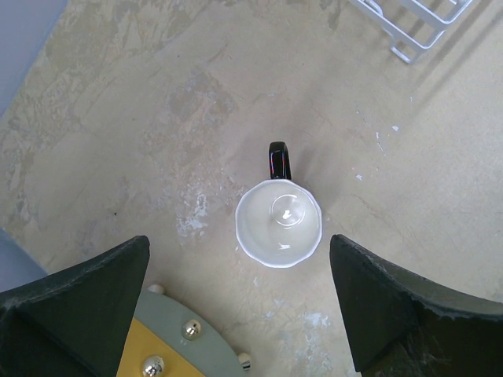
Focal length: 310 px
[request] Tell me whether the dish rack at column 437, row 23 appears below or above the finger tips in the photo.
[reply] Above.
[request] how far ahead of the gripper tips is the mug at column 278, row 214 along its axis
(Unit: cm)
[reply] 16.5 cm.
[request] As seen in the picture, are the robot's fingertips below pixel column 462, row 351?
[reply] Nope.
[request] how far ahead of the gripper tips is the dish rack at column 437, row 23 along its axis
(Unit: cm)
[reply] 19.7 cm.
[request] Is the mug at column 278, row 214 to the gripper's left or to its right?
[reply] Right.
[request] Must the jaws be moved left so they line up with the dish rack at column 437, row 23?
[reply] Nope.
